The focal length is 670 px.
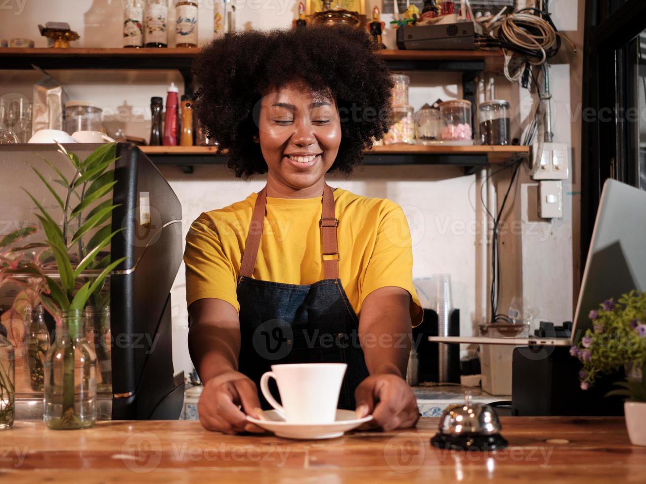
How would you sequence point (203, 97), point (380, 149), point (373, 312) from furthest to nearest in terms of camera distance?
point (380, 149) > point (203, 97) > point (373, 312)

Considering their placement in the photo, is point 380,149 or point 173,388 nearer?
point 173,388

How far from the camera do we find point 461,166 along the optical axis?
2814mm

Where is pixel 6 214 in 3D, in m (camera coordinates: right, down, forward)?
(-0.56, -0.05, 1.17)

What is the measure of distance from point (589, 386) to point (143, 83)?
2.35 meters

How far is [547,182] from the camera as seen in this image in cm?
273

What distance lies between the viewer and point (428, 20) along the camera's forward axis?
267 centimetres

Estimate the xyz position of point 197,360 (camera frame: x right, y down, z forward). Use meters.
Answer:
(-0.22, 0.20, 1.15)

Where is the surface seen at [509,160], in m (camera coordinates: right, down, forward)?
(0.77, -0.33, 2.76)

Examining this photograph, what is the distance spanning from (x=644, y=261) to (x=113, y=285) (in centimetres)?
86

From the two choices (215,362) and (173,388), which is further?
(173,388)

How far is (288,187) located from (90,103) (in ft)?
4.86

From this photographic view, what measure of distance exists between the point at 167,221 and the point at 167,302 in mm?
172

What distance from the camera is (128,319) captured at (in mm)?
1106

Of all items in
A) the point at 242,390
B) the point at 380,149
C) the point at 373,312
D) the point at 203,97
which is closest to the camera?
the point at 242,390

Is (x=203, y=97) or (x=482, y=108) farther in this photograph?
(x=482, y=108)

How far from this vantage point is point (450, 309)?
2.69m

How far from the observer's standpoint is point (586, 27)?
2.73 meters

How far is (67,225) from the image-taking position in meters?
1.15

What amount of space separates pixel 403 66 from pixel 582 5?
0.82 metres

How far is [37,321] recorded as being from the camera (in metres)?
1.13

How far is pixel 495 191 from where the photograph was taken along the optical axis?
284 cm

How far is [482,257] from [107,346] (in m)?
2.01
